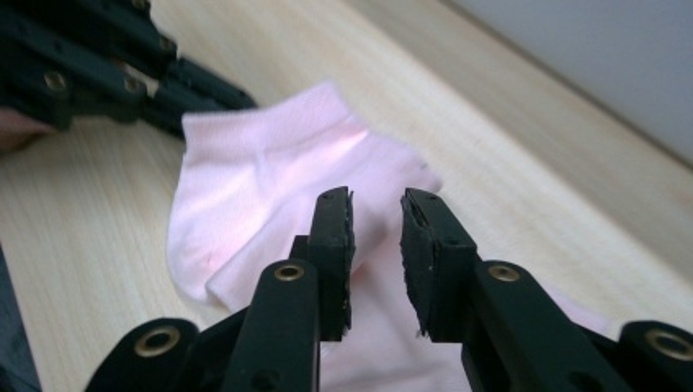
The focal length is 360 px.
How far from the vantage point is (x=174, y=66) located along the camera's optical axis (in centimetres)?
14.5

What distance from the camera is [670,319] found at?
125mm

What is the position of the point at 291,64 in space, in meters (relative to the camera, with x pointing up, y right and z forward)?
(0.072, -0.029, 0.193)

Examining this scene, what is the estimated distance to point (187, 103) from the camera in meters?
0.139

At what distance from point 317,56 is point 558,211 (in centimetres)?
14.1

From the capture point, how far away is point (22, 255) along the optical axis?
6.15 inches

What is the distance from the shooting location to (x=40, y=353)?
5.40 inches

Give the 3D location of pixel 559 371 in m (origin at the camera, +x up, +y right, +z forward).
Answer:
(-0.023, 0.028, 0.046)

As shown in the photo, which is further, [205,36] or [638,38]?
[205,36]

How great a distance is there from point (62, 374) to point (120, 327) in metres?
0.024

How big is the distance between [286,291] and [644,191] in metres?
0.160

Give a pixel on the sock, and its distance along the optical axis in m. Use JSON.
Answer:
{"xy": [262, 178], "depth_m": 0.128}

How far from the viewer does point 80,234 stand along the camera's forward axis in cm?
15.8

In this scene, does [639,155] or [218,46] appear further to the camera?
[218,46]

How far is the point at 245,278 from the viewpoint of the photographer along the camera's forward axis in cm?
10.2

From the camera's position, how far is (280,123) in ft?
0.424

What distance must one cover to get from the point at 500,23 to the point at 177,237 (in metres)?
0.181

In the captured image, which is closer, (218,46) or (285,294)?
(285,294)
